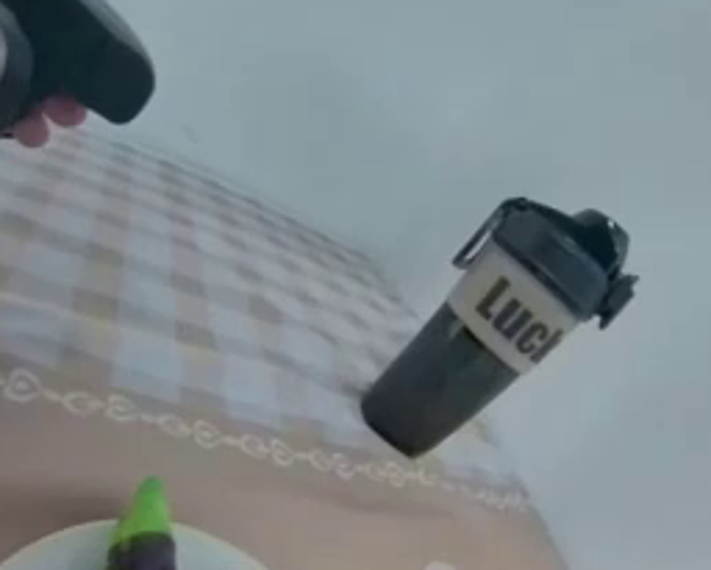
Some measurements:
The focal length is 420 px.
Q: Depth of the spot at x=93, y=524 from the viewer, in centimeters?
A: 11.6 centimeters
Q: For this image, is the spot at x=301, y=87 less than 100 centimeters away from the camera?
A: yes
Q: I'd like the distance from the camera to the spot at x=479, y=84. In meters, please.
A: 0.784 meters
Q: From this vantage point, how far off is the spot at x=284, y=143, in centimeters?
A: 73.2 centimeters
